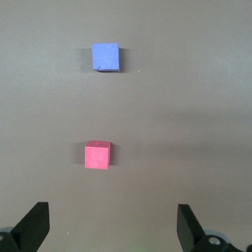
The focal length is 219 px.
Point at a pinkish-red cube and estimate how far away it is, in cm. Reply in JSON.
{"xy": [98, 155], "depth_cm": 56.5}
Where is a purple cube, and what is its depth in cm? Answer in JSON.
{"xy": [106, 56], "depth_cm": 51.3}
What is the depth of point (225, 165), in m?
0.627
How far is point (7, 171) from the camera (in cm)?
63.8
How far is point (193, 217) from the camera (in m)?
0.130
